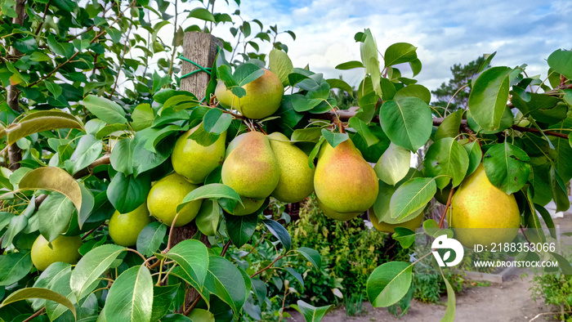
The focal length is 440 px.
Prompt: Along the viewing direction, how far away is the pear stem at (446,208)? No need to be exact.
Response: The pear stem at (446,208) sits about 48 centimeters away.

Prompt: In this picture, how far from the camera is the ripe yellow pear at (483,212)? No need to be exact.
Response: About 45 centimeters from the camera.

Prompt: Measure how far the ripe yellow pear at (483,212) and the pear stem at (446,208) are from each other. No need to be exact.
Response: That's roughly 4 centimeters.

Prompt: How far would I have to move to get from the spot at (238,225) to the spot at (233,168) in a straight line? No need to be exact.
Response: approx 11 centimeters

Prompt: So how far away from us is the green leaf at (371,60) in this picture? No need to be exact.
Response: That's 50 centimeters.

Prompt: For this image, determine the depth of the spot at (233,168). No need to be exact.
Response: Close to 48 centimeters.

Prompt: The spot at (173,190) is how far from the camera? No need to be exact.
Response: 53 centimeters from the camera.

